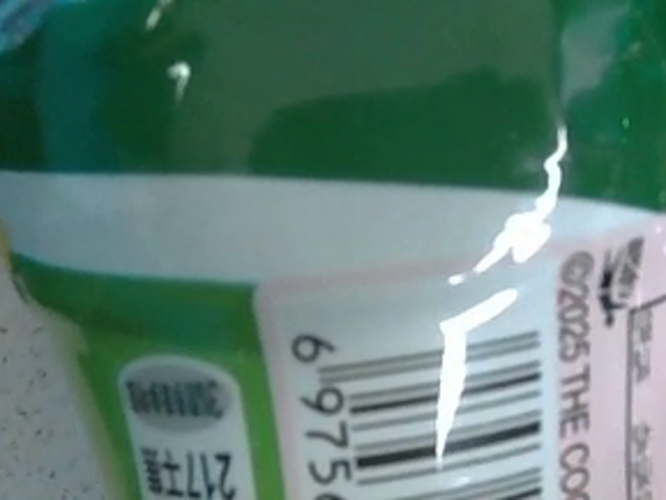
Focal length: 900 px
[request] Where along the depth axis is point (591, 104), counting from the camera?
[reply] 5.2 centimeters
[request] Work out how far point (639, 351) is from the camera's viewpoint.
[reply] 5.6 centimeters
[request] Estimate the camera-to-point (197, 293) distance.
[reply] 5.1 centimeters
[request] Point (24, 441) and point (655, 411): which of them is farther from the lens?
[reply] Point (24, 441)
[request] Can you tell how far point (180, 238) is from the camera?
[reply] 5.1 centimeters
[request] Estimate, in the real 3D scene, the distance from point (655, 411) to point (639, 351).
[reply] 0.5 centimeters
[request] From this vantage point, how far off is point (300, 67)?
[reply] 5.0 centimeters
